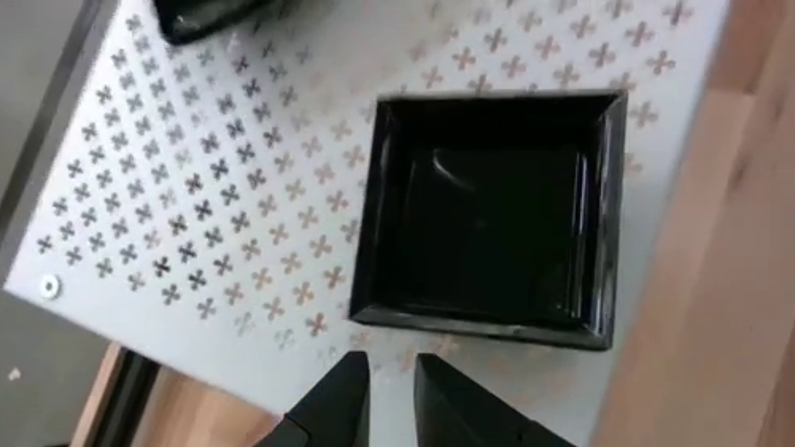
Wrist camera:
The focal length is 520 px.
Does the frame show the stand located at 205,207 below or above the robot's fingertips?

above

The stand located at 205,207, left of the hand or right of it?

left

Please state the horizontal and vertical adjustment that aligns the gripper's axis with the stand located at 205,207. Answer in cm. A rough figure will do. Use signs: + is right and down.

[-6, -2]

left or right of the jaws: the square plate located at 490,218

right

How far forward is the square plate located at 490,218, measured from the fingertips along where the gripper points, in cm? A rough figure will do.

4

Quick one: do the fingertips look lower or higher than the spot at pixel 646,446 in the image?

higher

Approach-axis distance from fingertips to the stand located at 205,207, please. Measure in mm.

86

